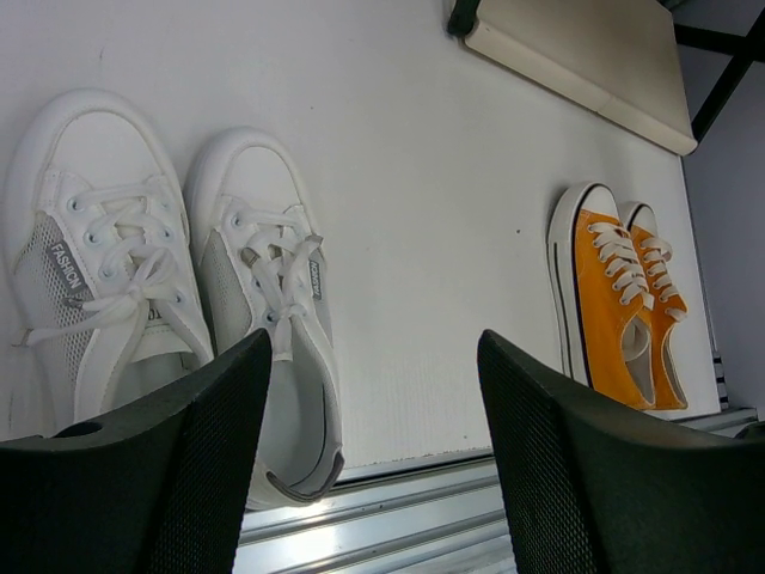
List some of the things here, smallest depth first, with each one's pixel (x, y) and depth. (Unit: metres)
1. white sneaker: [96, 233], 0.221 m
2. white sneaker: [257, 254], 0.258 m
3. orange sneaker: [604, 301], 0.464 m
4. orange sneaker: [638, 219], 0.545 m
5. beige box: [618, 60], 0.613 m

